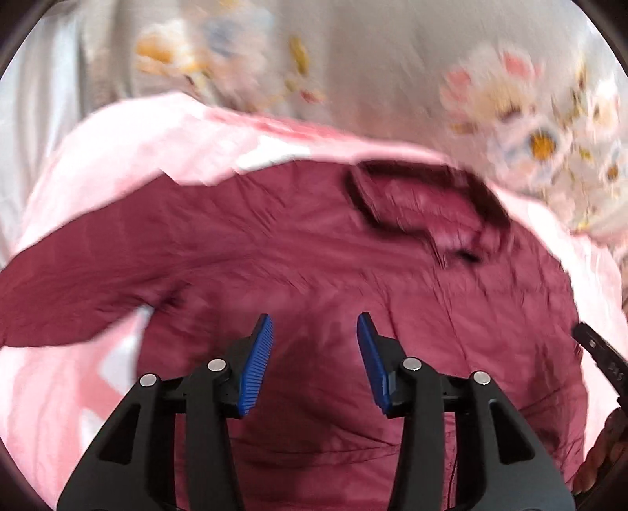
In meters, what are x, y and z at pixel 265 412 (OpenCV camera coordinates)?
(-0.032, 0.103, 0.132)

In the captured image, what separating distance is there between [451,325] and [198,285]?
9.14 inches

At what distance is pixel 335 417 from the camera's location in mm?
135

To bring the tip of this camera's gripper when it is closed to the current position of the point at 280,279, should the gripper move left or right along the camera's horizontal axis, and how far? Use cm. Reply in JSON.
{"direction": "left", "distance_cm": 2.9}

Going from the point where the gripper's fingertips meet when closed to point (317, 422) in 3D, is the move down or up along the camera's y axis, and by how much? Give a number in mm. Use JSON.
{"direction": "down", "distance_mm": 75}

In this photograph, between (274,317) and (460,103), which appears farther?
(460,103)

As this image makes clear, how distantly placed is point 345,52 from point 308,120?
5.79 inches

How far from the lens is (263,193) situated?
26.2 cm

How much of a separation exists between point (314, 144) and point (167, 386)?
384mm

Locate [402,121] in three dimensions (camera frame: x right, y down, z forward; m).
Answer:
(0.146, -0.222, 0.337)

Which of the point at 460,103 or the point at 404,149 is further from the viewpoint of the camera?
the point at 404,149

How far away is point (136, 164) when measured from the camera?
233mm

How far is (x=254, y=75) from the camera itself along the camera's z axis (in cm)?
30.5

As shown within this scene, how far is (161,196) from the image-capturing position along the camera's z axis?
0.213 meters

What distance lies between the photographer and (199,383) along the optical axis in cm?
6.2

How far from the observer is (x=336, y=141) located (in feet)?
1.247

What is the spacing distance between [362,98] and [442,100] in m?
0.127

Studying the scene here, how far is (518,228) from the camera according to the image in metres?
0.265

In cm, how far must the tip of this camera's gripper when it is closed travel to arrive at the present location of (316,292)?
7.1

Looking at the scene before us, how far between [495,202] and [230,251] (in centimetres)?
33.8

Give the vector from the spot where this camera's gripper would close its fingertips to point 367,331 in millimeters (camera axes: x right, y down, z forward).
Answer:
(23, -3, -34)

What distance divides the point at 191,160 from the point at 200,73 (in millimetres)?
196

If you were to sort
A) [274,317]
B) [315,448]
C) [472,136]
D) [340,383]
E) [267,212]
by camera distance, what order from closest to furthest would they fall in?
[315,448] → [340,383] → [274,317] → [267,212] → [472,136]

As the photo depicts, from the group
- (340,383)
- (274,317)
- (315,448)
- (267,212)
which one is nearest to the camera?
(315,448)

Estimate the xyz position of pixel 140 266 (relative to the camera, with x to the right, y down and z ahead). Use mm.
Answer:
(-159, 10, 179)

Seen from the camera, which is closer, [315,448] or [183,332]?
[315,448]

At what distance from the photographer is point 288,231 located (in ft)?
0.783
